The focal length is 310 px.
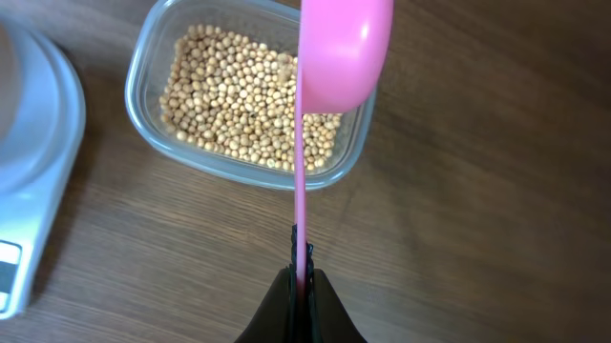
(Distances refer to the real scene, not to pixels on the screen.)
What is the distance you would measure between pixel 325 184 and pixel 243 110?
93mm

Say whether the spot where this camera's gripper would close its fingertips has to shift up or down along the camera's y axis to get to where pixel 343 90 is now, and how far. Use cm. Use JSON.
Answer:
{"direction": "up", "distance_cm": 6.4}

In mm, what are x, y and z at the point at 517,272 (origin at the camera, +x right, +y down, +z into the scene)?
(216, 102, 308)

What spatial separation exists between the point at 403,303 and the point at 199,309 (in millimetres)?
185

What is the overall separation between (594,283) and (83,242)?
0.492m

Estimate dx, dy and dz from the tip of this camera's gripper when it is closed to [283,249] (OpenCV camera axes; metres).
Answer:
(-0.017, 0.035, 0.180)

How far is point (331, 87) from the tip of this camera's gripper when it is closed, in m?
0.068

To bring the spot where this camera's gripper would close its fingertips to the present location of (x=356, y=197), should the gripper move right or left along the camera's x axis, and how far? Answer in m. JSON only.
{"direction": "right", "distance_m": 0.050}

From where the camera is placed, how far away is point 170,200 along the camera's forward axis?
0.862 ft

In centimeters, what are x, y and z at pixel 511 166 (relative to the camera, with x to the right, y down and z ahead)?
(21.1, -0.5, 31.0)

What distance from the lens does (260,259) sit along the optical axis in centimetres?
27.2

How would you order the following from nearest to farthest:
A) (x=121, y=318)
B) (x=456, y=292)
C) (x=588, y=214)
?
(x=121, y=318) < (x=456, y=292) < (x=588, y=214)

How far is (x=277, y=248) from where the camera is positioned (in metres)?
0.274

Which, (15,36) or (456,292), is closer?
(15,36)

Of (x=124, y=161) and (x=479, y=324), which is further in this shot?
(x=479, y=324)

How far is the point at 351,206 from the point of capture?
285 mm

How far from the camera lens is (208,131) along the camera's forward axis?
235 millimetres

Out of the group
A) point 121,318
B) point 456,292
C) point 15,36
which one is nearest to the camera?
point 15,36

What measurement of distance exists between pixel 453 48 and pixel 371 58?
0.249 meters

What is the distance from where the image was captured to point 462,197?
0.301 metres

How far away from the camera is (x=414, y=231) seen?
0.962ft

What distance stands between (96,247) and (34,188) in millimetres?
64

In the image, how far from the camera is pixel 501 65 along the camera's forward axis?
311mm

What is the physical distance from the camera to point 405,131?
0.294 metres

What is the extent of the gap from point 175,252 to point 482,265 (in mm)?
289

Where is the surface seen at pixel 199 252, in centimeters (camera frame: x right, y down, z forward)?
(-8.9, 7.0, 26.5)

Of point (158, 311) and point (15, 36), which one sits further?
point (158, 311)
